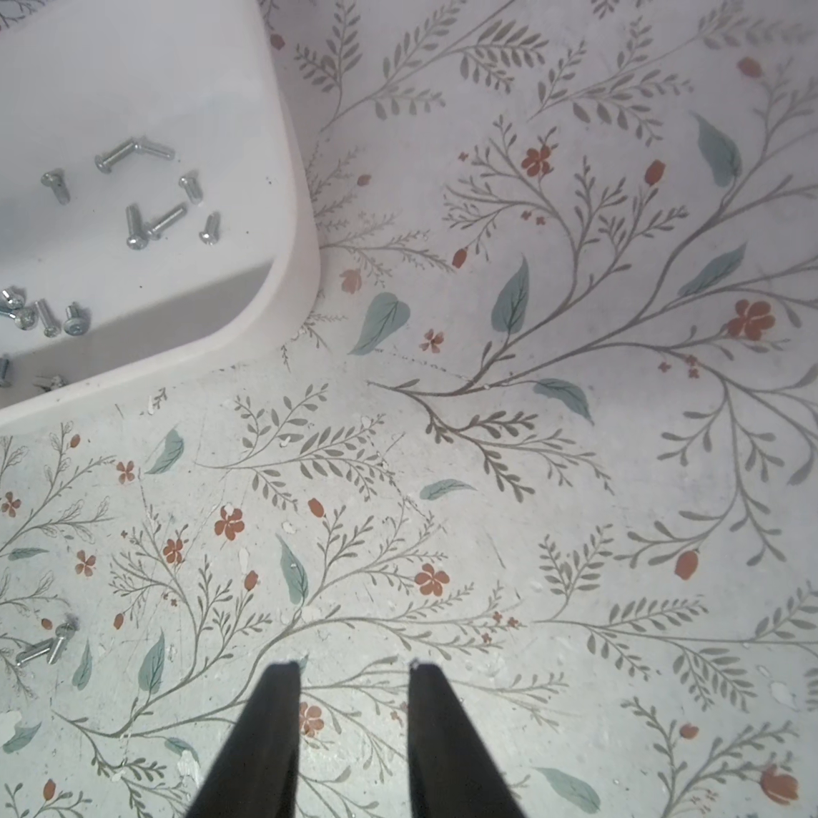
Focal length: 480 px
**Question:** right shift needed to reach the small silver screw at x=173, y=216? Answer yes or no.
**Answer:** No.

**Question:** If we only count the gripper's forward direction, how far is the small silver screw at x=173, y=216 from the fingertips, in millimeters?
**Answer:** Around 215 millimeters.

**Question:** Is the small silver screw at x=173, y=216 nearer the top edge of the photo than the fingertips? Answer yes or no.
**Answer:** Yes.

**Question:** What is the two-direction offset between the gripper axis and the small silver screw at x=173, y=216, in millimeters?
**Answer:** Left by 98 millimeters, up by 64 millimeters.

